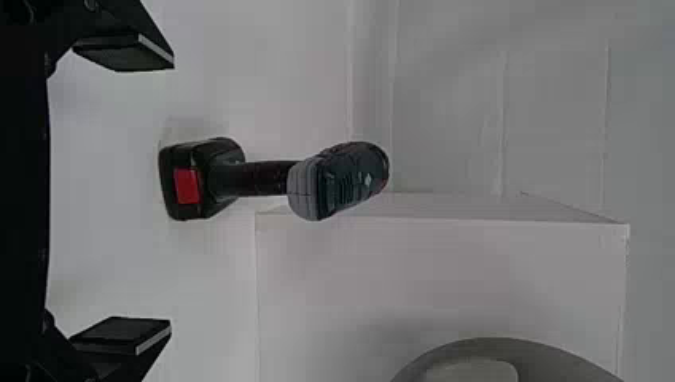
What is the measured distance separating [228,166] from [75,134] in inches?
4.13

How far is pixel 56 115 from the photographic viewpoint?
0.664ft

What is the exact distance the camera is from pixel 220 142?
1.024ft

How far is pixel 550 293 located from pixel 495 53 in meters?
0.725

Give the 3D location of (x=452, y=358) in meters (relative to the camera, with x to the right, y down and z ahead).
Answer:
(0.108, 0.154, 0.318)

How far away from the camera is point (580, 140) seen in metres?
0.850

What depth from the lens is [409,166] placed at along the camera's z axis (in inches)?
37.49

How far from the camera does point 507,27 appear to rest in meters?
0.870

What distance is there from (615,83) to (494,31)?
0.313 metres

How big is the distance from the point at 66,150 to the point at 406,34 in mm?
899

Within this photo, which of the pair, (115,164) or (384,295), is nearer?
(115,164)

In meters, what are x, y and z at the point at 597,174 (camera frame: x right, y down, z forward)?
(0.648, -0.048, 0.845)

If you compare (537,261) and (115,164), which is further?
(537,261)

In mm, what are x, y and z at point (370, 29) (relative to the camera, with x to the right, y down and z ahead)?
(93, -453, 945)

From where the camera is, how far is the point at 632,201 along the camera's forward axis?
2.721 ft

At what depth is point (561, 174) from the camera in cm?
86.6

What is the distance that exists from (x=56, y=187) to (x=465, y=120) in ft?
2.928

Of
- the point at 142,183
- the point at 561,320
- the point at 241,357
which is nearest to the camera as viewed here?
the point at 142,183

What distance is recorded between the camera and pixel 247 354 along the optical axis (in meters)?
0.421

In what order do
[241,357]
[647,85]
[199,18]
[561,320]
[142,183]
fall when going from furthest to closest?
[647,85], [241,357], [561,320], [199,18], [142,183]

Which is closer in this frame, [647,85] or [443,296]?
[443,296]

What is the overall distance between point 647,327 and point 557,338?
0.721 metres

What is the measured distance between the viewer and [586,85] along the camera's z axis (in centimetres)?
83.7
